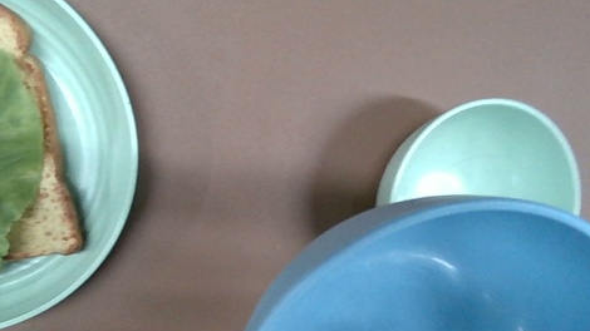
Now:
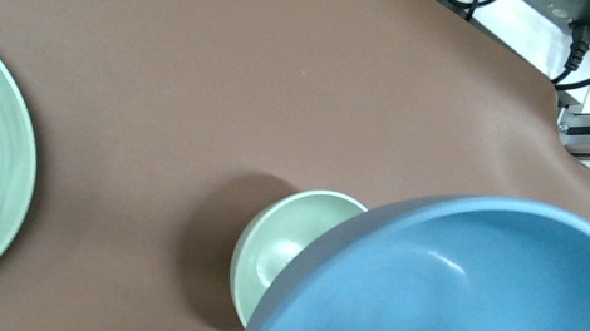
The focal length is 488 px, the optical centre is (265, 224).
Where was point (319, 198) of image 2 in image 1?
[474, 112]
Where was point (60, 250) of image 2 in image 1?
[179, 224]
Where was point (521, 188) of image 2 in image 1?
out of view
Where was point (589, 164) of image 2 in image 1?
out of view
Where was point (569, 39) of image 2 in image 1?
out of view
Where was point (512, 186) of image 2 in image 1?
out of view
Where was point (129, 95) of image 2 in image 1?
[225, 30]
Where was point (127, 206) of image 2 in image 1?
[243, 162]
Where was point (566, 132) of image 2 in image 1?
out of view
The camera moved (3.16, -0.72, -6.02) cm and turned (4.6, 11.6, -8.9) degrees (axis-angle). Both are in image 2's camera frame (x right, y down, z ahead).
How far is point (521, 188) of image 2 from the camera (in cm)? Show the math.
Match in image 1: out of view, so can't triangulate
Depth ≈ 52.7 cm
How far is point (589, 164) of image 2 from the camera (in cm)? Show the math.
Match in image 1: out of view, so can't triangulate
Depth ≈ 56.0 cm
